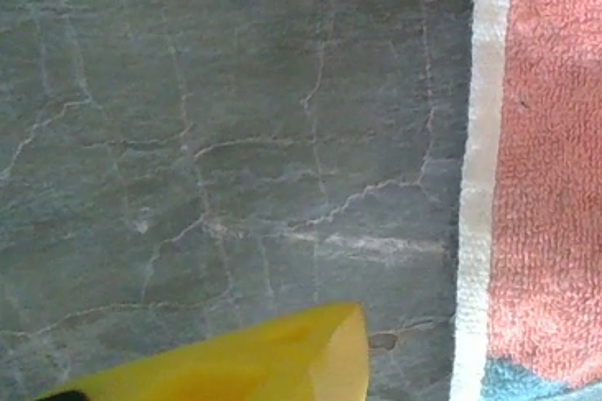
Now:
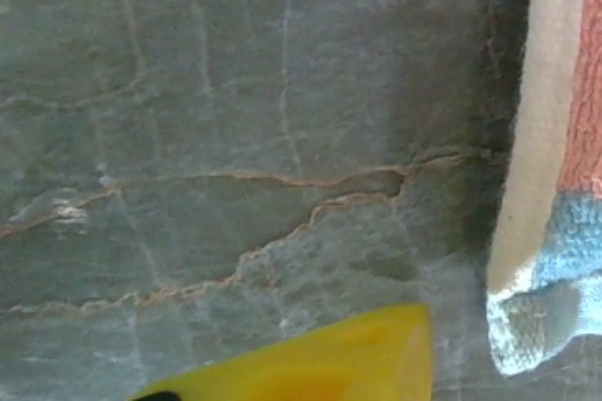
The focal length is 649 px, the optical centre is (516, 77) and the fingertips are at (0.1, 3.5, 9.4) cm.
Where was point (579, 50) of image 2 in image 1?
[490, 277]
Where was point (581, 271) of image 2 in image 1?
out of view
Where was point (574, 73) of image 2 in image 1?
[487, 291]
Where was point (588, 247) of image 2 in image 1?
[511, 394]
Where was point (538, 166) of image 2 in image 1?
[474, 343]
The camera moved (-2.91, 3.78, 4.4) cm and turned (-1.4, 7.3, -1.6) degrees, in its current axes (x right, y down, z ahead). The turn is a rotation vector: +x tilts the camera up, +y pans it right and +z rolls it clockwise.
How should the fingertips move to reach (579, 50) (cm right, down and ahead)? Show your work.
Match in image 1: (490, 277)
Lens distortion: small
With the camera's turn undone = (490, 277) rotated by (1.4, -7.3, 1.6) degrees = (401, 260)
Parallax in y = 260 − 50 = 210 px
Pixels from centre = 260 − 77 = 183 px
Depth = (focal length × move down − pixels from centre × move ahead) / parallax = (649 × 3.78 − 183 × 4.4) / 210 = (2453.22 − 805.2) / 210 = 1648.02 / 210 = 7.8 cm
Right of the camera = (x − centre x) × depth / focal length = (579 − 516) × 7.8 / 649 = 0.8 cm
Down from the camera = (y − centre y) × depth / focal length = (50 − 77) × 7.8 / 649 = -0.3 cm
Offset = (right, down, depth) − fingertips = (0.8, -0.3, 7.8) − (0.1, 3.5, 9.4) = (0.7, -3.8, -1.6) cm
Between the fingers? no
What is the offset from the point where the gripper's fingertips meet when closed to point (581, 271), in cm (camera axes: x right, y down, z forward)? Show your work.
Match in image 1: out of view, so can't triangulate
Depth by eye ≈ 9.7 cm
Right of the camera = (x − centre x) × depth / focal length = (581 − 516) × 9.7 / 649 = 1.0 cm
Down from the camera = (y − centre y) × depth / focal length = (271 − 77) × 9.7 / 649 = 2.9 cm
Offset = (right, down, depth) − fingertips = (1.0, 2.9, 9.7) − (0.1, 3.5, 9.4) = (0.9, -0.6, 0.3) cm
Between the fingers? maybe
